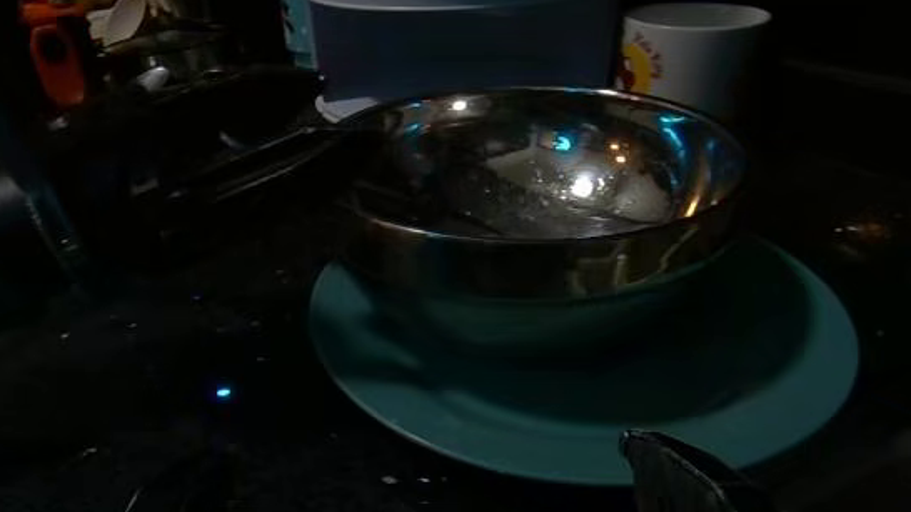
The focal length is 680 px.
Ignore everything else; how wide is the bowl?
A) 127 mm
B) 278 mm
A) 127 mm

